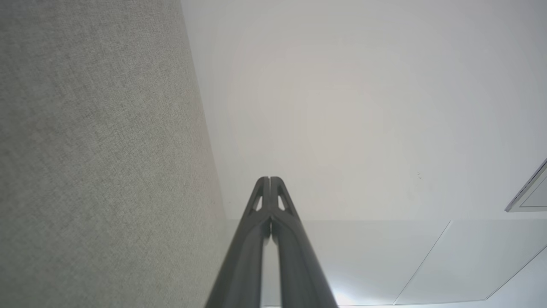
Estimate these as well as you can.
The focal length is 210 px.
For the spot at 90,170 and the spot at 144,238, which is farther from the camera?
The spot at 144,238.
How distant is the spot at 75,135 from the spot at 144,238, in cm?
Roughly 11.5 centimetres.
In this picture, how far from the camera is the spot at 160,52, in cm?
Roughly 23.2 centimetres.
Distance between the spot at 58,183 and the spot at 90,170 please
In cm, please.
Roughly 2.2 centimetres.
